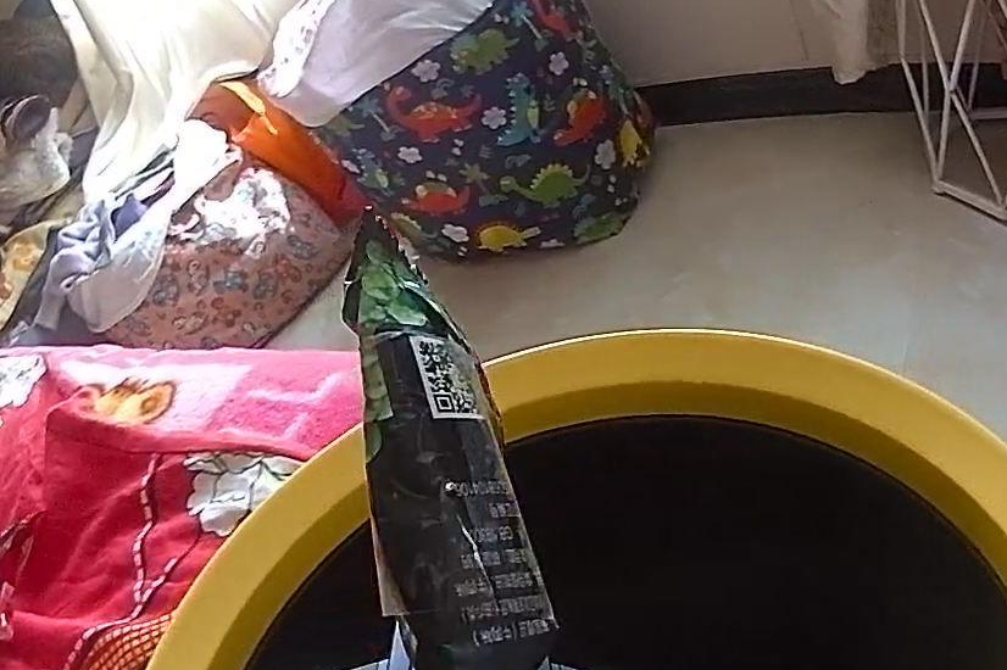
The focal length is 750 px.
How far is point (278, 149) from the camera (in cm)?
153.6
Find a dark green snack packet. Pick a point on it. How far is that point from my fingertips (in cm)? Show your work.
Where the fingertips would meet: pixel (469, 636), depth ≈ 12.9 cm
Dark green snack packet: pixel (451, 541), depth ≈ 9.3 cm
Forward = object depth − fingertip depth = 9.3 − 12.9 = -3.6 cm
Right of the fingertips ≈ -0.3 cm
Down from the fingertips ≈ -2.3 cm
Distance = √(forward² + right² + down²) = √((-3.6)² + (-0.3)² + (-2.3)²) = 4.3 cm
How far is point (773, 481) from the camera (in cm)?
22.3
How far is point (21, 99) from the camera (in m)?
1.479
